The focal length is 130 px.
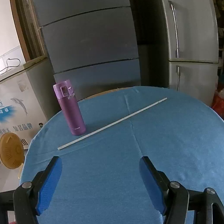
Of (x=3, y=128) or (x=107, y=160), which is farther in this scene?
(x=3, y=128)

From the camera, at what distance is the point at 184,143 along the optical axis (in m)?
0.405

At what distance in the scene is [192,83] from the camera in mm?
903

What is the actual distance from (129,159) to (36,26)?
5.607 ft

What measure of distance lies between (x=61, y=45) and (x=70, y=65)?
0.481ft

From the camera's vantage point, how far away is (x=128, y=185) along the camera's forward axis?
0.318 metres

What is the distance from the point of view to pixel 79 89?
89.1cm

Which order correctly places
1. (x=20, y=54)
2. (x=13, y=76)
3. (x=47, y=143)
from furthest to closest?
(x=20, y=54) > (x=13, y=76) > (x=47, y=143)

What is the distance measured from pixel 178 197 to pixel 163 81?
44.51 inches

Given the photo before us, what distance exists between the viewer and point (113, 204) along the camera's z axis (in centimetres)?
27.5

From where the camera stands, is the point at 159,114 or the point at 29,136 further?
the point at 29,136

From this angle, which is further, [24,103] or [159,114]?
[24,103]

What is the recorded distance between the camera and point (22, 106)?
0.966 m

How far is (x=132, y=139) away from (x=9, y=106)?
44.02 inches

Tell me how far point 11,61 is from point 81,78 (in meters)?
1.135

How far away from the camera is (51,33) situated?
0.661 m

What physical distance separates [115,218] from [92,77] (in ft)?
2.581

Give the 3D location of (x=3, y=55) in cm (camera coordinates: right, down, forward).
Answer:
(-139.1, -79.5, 120.5)

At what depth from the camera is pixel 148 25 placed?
1.063 m

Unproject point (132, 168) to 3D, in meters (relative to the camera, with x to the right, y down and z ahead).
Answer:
(0.062, 0.164, 0.362)

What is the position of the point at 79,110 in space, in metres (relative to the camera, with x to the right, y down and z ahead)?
(-0.123, -0.008, 0.489)

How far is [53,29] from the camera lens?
64.7cm

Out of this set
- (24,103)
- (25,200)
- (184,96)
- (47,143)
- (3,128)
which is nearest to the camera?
(25,200)
